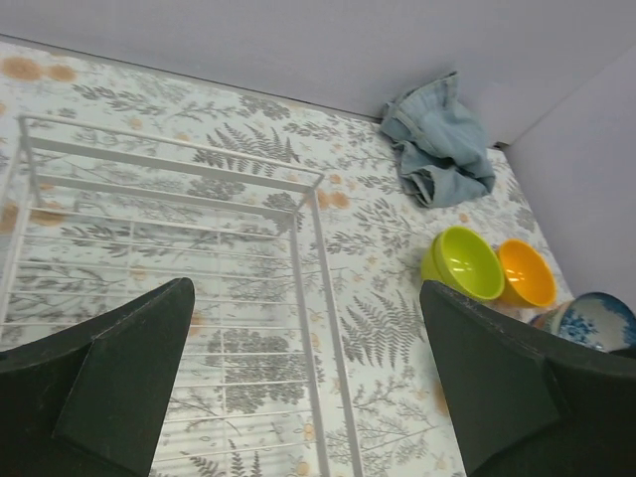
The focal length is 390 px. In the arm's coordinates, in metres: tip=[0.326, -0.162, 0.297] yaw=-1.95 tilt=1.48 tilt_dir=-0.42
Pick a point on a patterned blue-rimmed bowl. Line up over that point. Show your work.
Patterned blue-rimmed bowl: pixel (597, 322)
Where the gripper would land: (173, 412)
Offset right in the picture ~ 0.419 m
Offset up in the picture ~ 0.105 m
Picture right, in the arm's axes = (cos(yaw), sin(yaw)) = (cos(-1.95), sin(-1.95)) = (-0.370, -0.929)
Picture up, in the arm's axes = (-sin(yaw), cos(yaw)) = (0.929, -0.370)
Move = offset right * picture right + offset up * picture up = 0.419 * (-0.370, -0.929) + 0.105 * (0.929, -0.370) = (-0.057, -0.428) m
New position = tip + move = (0.326, -0.162) + (-0.057, -0.428) = (0.269, -0.590) m
Length of the move = sqrt((-0.057)**2 + (-0.428)**2) = 0.432 m
Lined up before the move (within 0.02 m)? 0.432 >= 0.02, so no
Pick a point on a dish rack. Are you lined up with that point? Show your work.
Dish rack: pixel (106, 221)
Where the gripper would land: (173, 412)
Offset right in the picture ~ -0.107 m
Offset up in the picture ~ 0.178 m
Picture right, in the arm's axes = (cos(yaw), sin(yaw)) = (cos(-1.95), sin(-1.95)) = (-0.370, -0.929)
Picture up, in the arm's axes = (-sin(yaw), cos(yaw)) = (0.929, -0.370)
Move = offset right * picture right + offset up * picture up = -0.107 * (-0.370, -0.929) + 0.178 * (0.929, -0.370) = (0.205, 0.034) m
New position = tip + move = (0.326, -0.162) + (0.205, 0.034) = (0.531, -0.128) m
Length of the move = sqrt(0.205**2 + 0.034**2) = 0.208 m
Lined up (within 0.02 m)? 0.208 >= 0.02, so no
